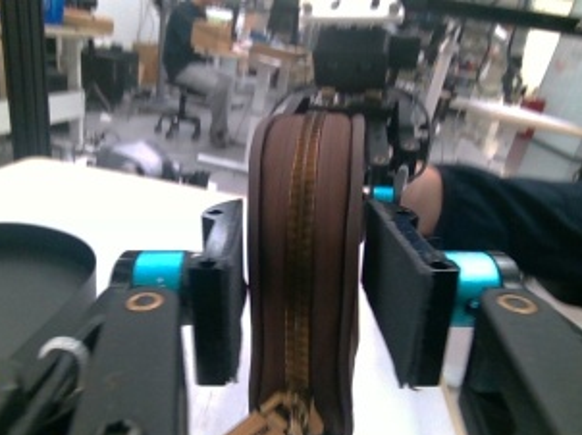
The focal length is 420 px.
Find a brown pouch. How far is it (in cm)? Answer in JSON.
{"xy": [305, 174], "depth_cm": 9.5}
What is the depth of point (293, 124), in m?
0.098
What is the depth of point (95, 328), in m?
0.071
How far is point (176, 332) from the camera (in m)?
0.065
